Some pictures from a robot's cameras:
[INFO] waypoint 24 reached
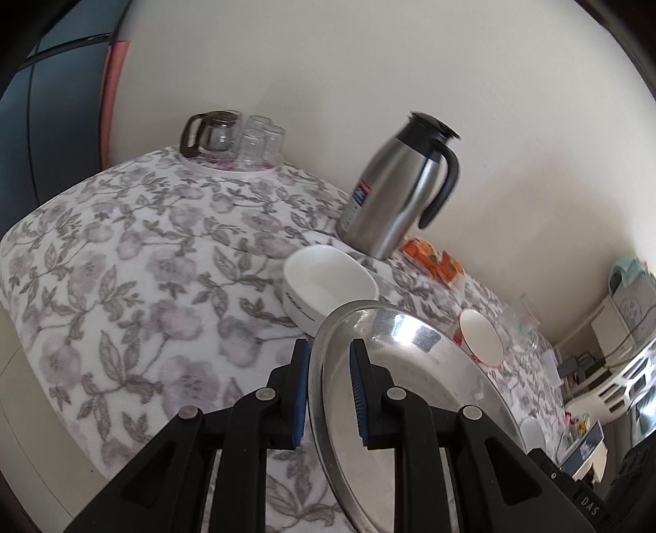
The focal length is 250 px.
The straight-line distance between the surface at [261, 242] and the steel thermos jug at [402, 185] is 0.237 m.
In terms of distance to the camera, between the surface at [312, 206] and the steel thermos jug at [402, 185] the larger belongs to the surface at [312, 206].
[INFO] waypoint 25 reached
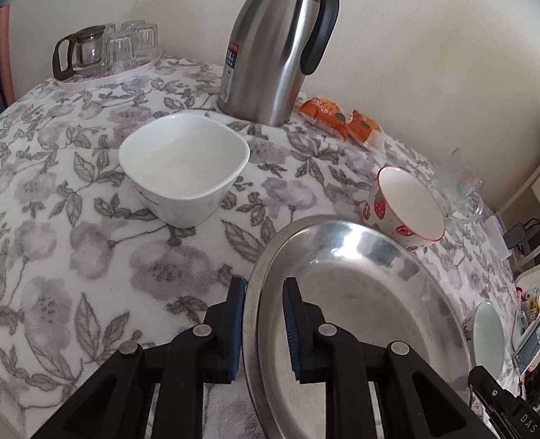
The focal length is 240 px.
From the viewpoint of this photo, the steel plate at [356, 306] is 0.177 m away.
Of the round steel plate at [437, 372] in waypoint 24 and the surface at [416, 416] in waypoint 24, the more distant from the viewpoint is the round steel plate at [437, 372] in waypoint 24.
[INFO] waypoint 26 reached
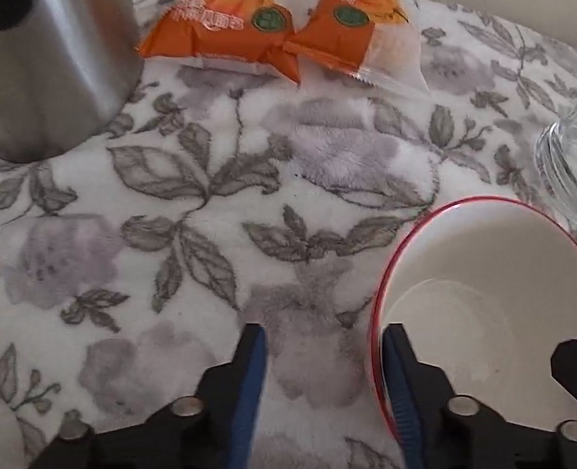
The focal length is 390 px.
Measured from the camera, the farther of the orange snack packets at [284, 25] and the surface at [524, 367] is the orange snack packets at [284, 25].
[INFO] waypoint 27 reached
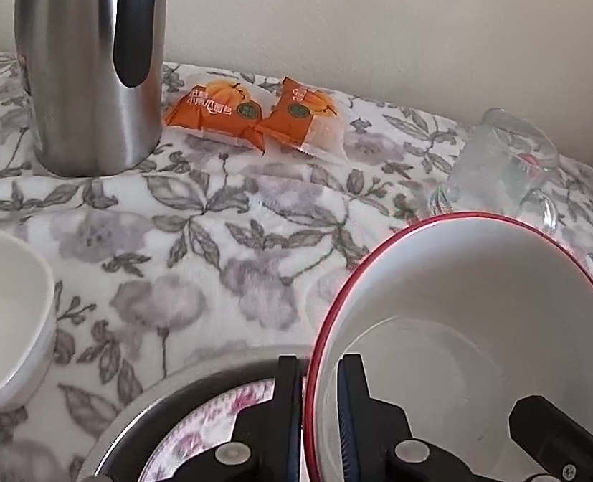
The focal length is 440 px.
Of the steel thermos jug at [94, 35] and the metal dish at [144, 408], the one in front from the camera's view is the metal dish.
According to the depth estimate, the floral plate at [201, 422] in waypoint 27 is 0.207 m from the camera.
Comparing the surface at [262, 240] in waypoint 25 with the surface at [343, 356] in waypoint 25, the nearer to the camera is the surface at [343, 356] in waypoint 25.
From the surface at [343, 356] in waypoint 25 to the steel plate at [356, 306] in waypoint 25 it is 0.125 m.
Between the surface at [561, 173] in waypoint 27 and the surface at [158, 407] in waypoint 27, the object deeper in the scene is the surface at [561, 173] in waypoint 27.
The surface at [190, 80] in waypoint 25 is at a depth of 0.399 m.
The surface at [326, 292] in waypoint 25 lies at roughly 0.173 m from the camera.
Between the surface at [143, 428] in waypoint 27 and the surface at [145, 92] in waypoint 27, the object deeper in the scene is the surface at [145, 92] in waypoint 27.
